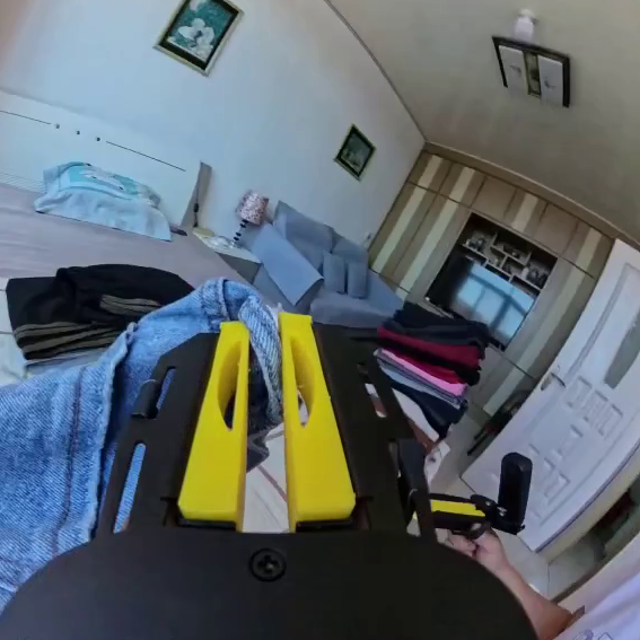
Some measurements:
How big is the depth gap between the surface at (207, 158) and the surface at (91, 131)?
1: 1.11 metres
2: 0.72 metres
3: 1.70 metres
4: 2.61 metres
-> 2: 0.72 metres
Camera distance of the surface at (119, 62)?
1: 1.35 metres
2: 0.71 metres
-> 1: 1.35 metres
What's the camera depth reading for the surface at (529, 424)?
1: 2.05 metres
2: 0.97 metres
-> 1: 2.05 metres
How far back from the lens is the surface at (218, 88)?
1: 1.04 metres
2: 1.93 metres
-> 2: 1.93 metres
How far would I have to move to get from the surface at (529, 424) to the surface at (193, 152) in a straight line?
1: 4.93 metres
2: 7.51 metres
3: 11.43 metres
4: 3.24 metres
-> 4: 3.24 metres
Depth reading at the surface at (193, 152)?
1: 2.94 metres
2: 4.12 metres
3: 1.49 metres
4: 2.09 metres
-> 4: 2.09 metres
Check whether the distance from the camera to the surface at (345, 150) exceeds 2 metres.
1: No
2: Yes
-> 2: Yes
